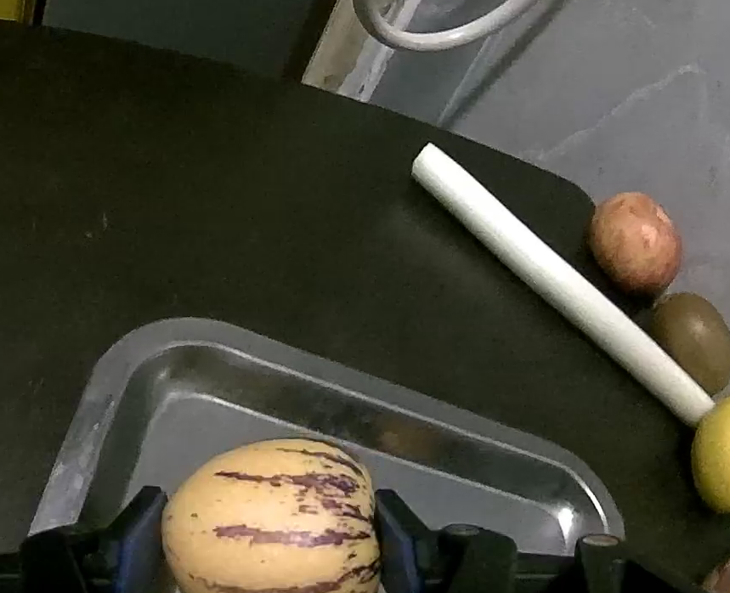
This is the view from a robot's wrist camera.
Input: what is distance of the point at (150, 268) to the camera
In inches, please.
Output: 8.9 in.
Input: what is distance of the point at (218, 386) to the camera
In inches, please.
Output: 7.9 in.
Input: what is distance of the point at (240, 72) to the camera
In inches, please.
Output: 13.9 in.
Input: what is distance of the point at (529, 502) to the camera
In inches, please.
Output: 9.1 in.
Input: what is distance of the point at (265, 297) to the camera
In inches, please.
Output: 9.6 in.
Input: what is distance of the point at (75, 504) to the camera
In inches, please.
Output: 5.6 in.
